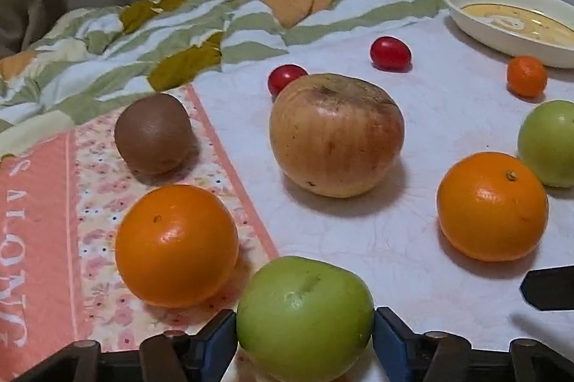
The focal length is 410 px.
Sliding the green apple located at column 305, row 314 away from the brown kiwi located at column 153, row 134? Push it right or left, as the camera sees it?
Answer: Right
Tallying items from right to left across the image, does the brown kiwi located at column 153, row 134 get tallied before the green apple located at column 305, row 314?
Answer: No
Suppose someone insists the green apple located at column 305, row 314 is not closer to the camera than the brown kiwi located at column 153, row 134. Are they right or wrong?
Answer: Wrong
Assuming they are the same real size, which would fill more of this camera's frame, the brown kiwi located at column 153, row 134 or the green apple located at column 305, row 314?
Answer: The green apple
